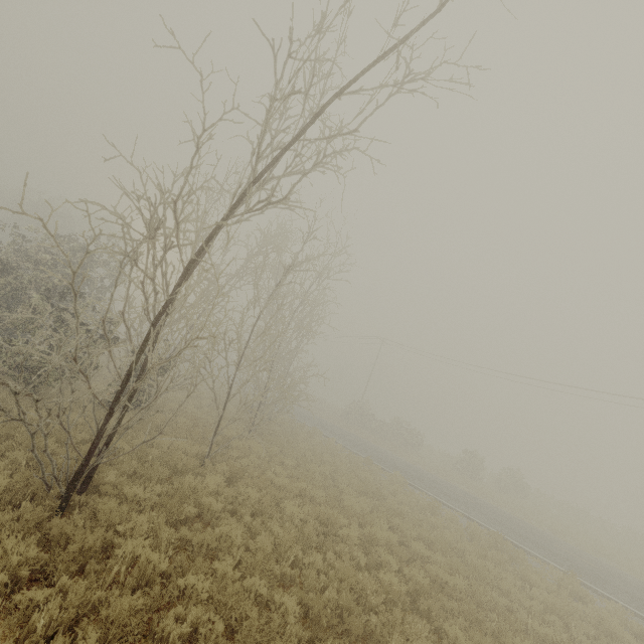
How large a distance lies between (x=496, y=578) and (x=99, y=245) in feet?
76.8

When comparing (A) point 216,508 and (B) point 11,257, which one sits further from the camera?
(B) point 11,257

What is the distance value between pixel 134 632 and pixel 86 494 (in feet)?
12.1

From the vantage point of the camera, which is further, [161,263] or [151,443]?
[151,443]

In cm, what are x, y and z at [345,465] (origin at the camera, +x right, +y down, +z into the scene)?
(123, 749, 1681)

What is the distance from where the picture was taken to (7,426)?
7633 mm

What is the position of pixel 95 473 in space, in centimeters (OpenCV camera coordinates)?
(-525, 351, 746)

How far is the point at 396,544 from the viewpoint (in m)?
9.45

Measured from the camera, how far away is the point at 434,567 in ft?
27.7

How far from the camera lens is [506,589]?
9.28 m

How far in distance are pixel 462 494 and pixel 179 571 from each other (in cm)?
2063

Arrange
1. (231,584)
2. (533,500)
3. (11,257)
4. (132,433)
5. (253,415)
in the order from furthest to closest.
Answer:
1. (533,500)
2. (253,415)
3. (11,257)
4. (132,433)
5. (231,584)

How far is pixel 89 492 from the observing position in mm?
7086

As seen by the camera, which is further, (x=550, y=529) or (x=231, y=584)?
(x=550, y=529)

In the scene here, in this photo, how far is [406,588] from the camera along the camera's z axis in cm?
706

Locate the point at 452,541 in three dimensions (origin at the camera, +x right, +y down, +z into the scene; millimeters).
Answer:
(4644, 7836, 11477)

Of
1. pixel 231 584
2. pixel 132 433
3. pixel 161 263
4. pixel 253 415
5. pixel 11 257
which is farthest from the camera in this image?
pixel 253 415

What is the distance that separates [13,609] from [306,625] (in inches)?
165
